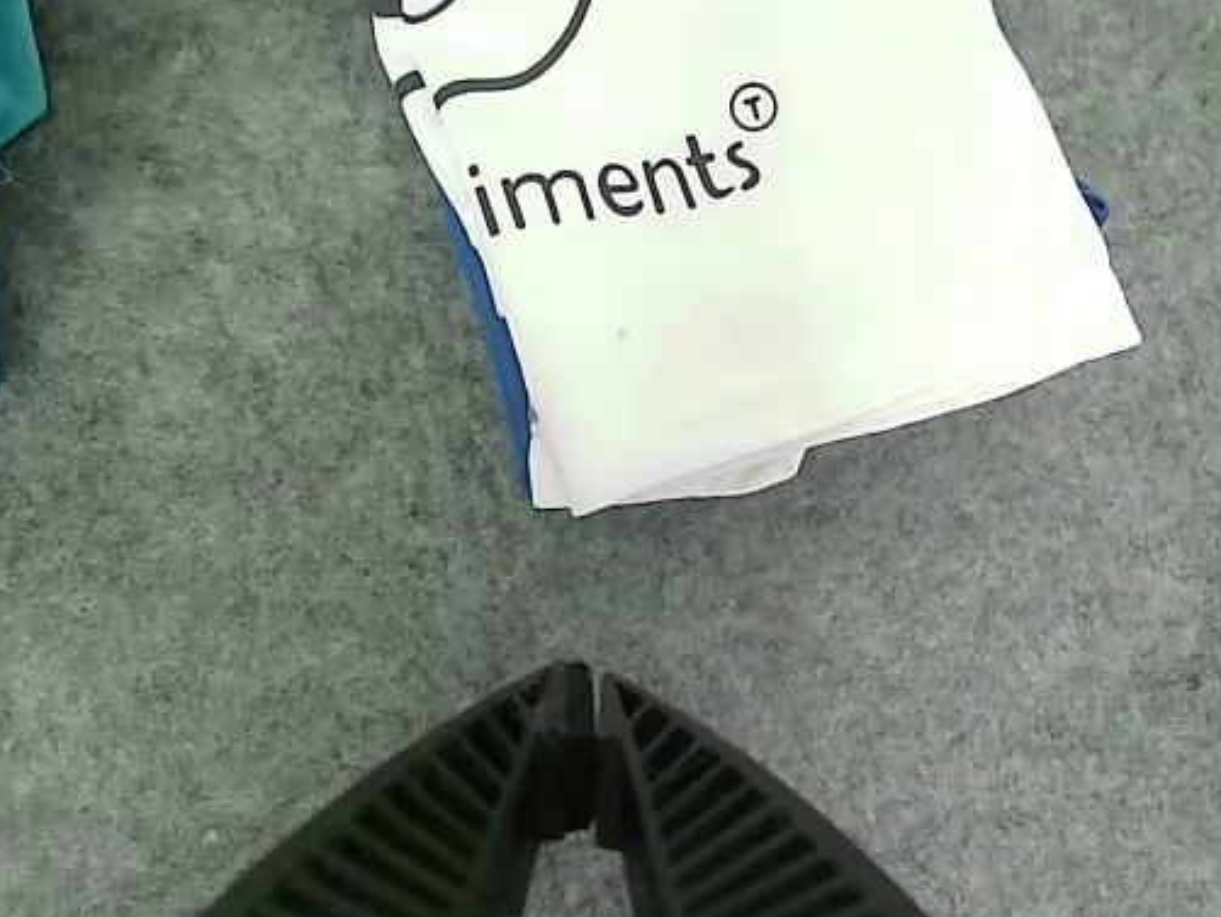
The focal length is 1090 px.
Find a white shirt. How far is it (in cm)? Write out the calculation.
Pixel: (764, 200)
Opposite edges: (458, 243), (1017, 58)
Span in the image = sqrt((1017 - 458)**2 + (243 - 58)**2) = 589 px
Real span ~ 14.4 cm
Distance from the camera = focal length * real span / span in the image = 1090 * 14.4 / 589 = 26.6 cm
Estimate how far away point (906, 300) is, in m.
0.265
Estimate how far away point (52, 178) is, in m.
0.261
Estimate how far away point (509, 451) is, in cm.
28.0
